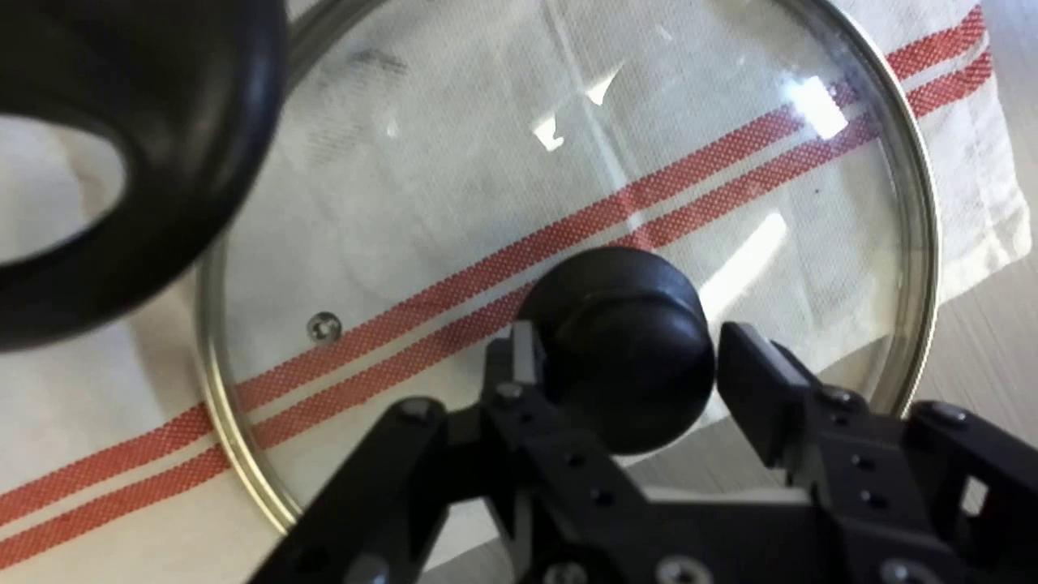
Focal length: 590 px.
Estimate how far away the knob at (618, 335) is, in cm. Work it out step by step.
Real size ≈ 5.8 cm
Edges: (587, 250), (659, 448)
Size in pixels = √((659 − 587)² + (448 − 250)²) = 211 px
Distance = focal length × real size ÷ size in pixels = 590 × 5.8 ÷ 211 = 16.2 cm
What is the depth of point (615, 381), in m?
0.155
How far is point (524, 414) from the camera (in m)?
0.118
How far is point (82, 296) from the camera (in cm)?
7.8
